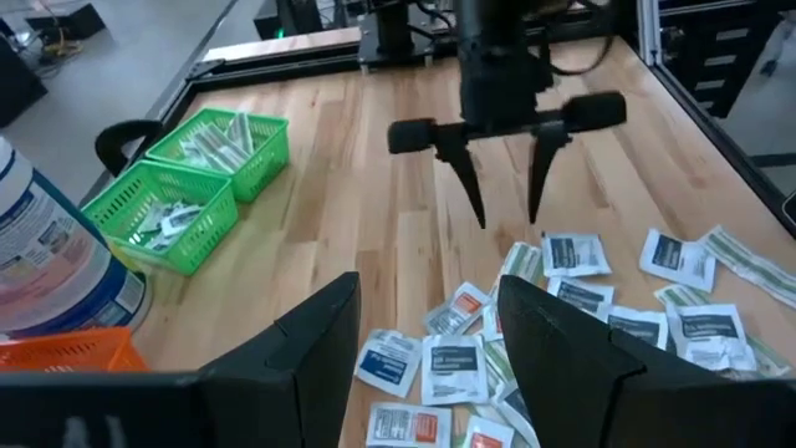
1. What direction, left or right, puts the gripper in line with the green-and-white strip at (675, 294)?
right
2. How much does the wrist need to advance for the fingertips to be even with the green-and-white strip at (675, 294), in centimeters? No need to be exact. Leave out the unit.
20
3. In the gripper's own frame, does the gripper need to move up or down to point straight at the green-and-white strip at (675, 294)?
down
